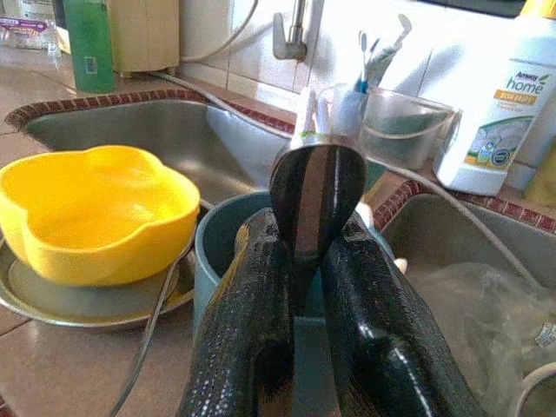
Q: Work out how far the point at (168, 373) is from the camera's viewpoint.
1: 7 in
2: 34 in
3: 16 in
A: 1
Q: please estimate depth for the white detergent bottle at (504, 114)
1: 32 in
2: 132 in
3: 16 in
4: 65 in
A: 3
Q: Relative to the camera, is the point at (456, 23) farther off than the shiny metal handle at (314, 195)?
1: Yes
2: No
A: 1
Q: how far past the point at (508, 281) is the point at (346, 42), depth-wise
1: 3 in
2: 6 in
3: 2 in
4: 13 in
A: 2
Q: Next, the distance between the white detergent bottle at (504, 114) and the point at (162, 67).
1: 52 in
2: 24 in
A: 2
